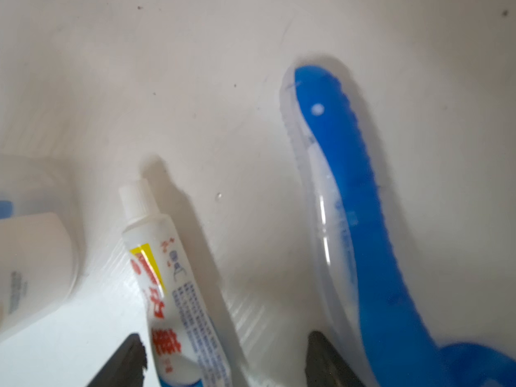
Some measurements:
How far must you still advance to be level with the toothbrush seen at (358, 206) in inches?
0.6 inches.
I'm aiming for the toothbrush seen at (358, 206): left or right from here?
Right.
sideways move needed to align with the toothpaste tube seen at (178, 292) in inches?
0.6 inches to the left.
